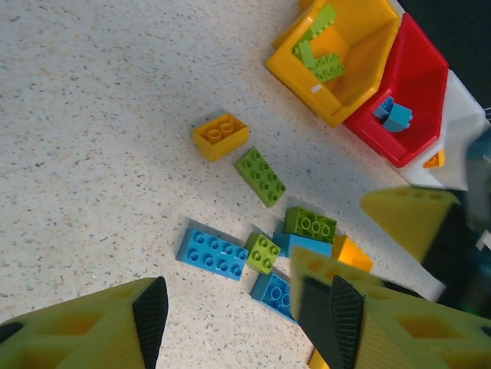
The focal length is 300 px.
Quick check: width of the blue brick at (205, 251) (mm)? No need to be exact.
~31 millimeters
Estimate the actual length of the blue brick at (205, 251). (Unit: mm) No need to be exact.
~66 millimeters
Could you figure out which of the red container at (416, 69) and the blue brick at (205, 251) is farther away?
the red container
